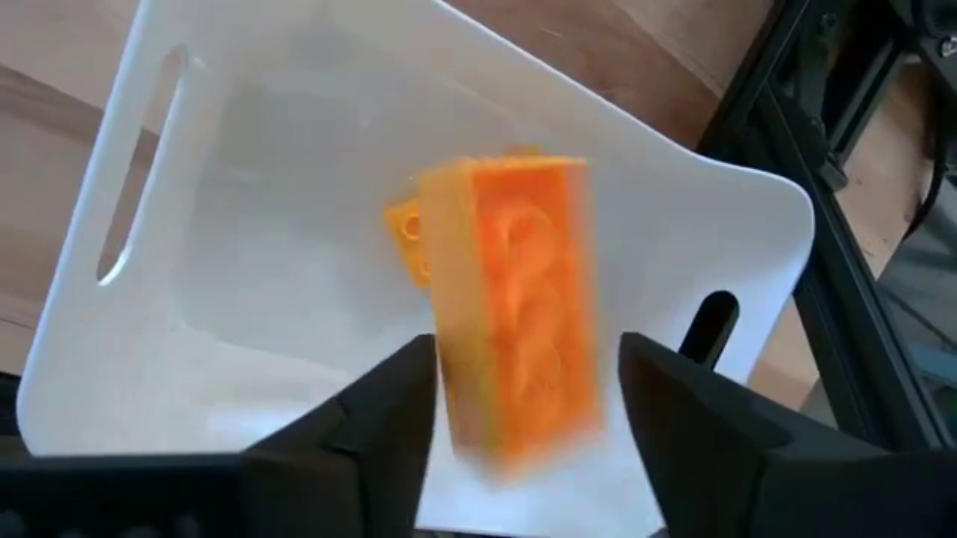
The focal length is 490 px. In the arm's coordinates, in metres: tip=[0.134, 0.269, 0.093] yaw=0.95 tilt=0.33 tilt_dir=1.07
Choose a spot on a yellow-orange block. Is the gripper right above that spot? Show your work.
Yellow-orange block: at (399, 215)
Where the gripper would land: (434, 240)
Gap right in the picture ≈ -0.015 m
Gap up in the picture ≈ 0.013 m
Picture right, in the arm's axes = (cos(yaw), sin(yaw)) = (cos(0.95), sin(0.95)) = (0.582, 0.813)
Picture up, in the arm's axes = (-sin(yaw), cos(yaw)) = (-0.813, 0.582)
Move = gap right × picture right + gap up × picture up = -0.015 × (0.582, 0.813) + 0.013 × (-0.813, 0.582) = (-0.019, -0.005) m
Target = tip + move = (0.134, 0.269) + (-0.019, -0.005) = (0.115, 0.264) m
Distance to move = √((-0.019)² + (-0.005)²) = 0.01965 m
Lined up (within 0.02 m)? 0.01965 < 0.02, so yes
